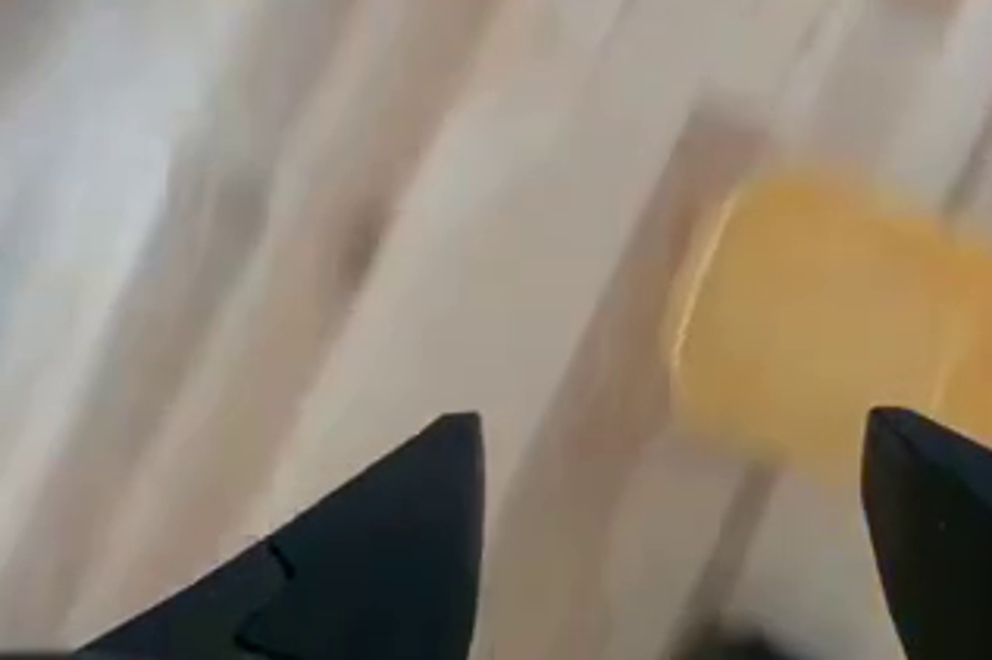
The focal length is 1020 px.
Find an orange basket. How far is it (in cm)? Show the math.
Position in the image: (868, 320)
Edge pixels: (816, 481), (918, 208)
Apparent span = √((918 − 816)² + (481 − 208)²) = 291 px
Actual span ≈ 12.8 cm
Distance = focal length × actual span ÷ apparent span = 1020 × 12.8 ÷ 291 = 44.9 cm
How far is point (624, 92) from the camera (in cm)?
42.1
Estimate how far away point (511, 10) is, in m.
0.41
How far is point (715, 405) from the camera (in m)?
0.43
